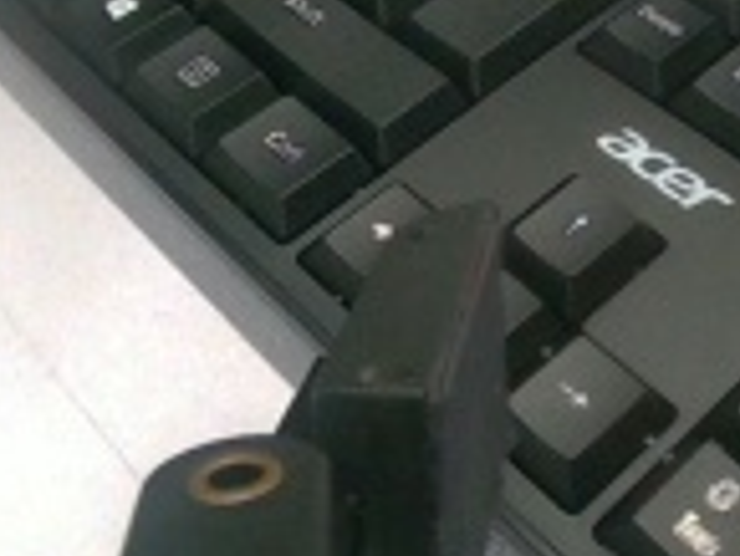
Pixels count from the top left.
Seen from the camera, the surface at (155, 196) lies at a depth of 191 mm.
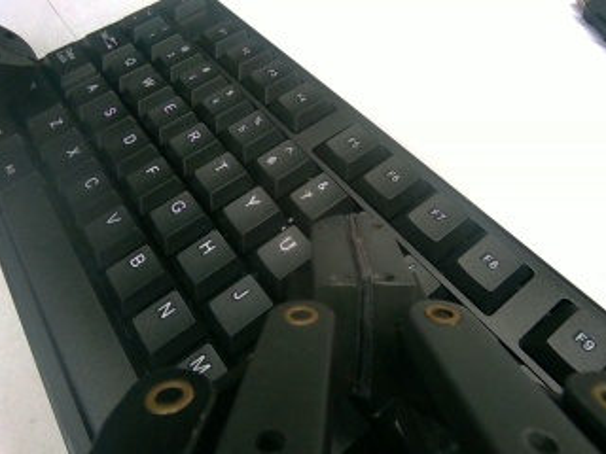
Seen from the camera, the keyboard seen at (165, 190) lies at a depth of 135 mm.
